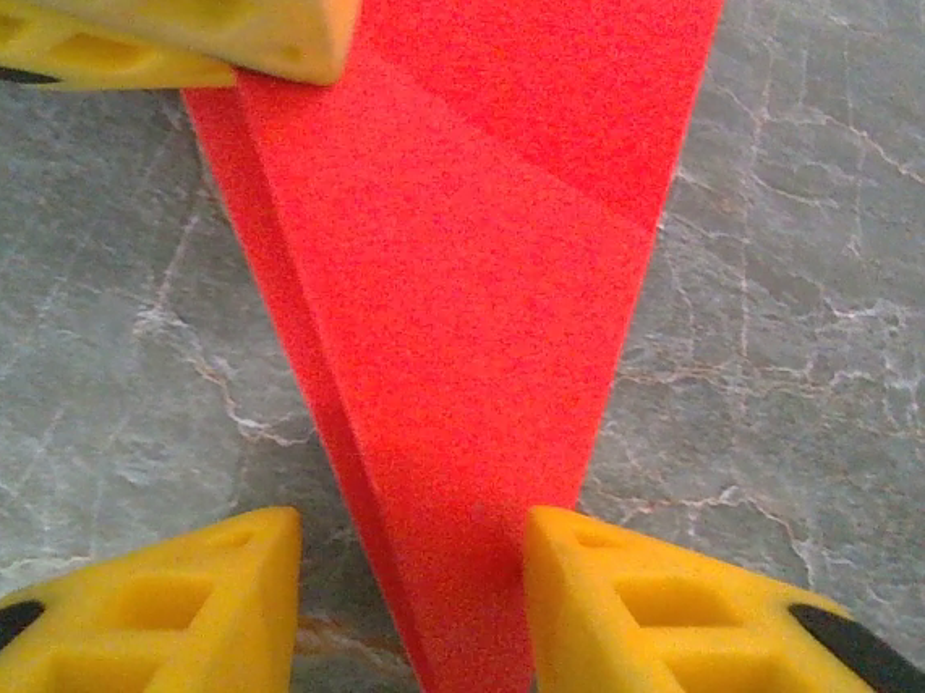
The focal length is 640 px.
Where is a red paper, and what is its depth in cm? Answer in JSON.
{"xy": [444, 214], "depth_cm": 10.2}
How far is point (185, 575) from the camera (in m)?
0.070
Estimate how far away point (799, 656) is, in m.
0.055
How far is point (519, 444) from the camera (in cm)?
10.2
